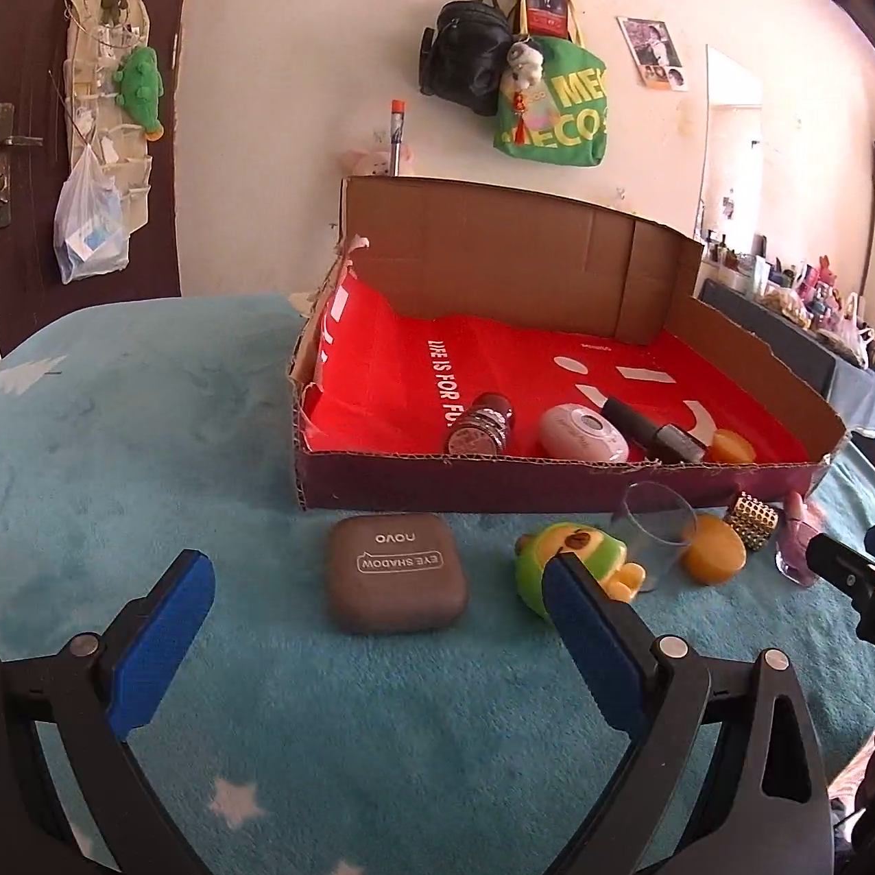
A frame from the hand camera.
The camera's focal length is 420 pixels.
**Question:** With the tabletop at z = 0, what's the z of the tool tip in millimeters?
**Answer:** 29

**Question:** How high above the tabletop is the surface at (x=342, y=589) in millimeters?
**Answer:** 15

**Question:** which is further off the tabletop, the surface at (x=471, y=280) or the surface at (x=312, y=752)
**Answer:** surface at (x=471, y=280)

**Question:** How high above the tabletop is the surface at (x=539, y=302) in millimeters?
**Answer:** 31

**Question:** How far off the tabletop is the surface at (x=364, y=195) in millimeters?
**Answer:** 118

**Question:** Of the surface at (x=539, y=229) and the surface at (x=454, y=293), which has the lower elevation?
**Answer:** surface at (x=454, y=293)

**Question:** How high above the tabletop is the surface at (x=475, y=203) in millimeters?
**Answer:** 118

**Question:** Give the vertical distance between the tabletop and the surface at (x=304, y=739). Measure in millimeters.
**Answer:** 0

